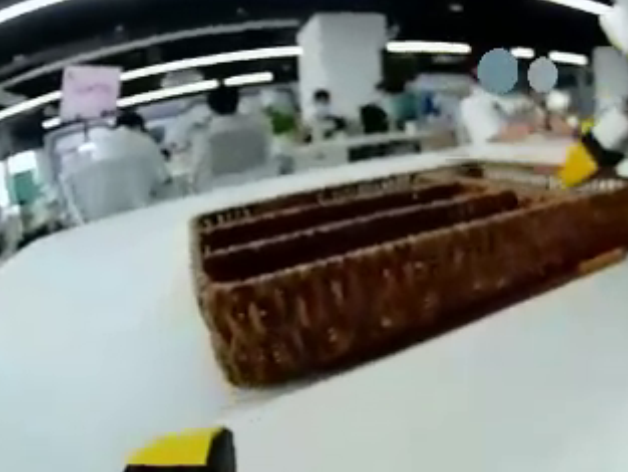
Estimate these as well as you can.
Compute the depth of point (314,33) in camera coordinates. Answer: Approximately 4.14 metres
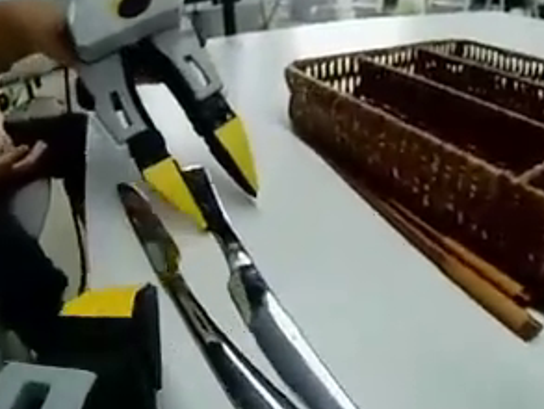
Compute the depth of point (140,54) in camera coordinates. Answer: Approximately 0.25 metres
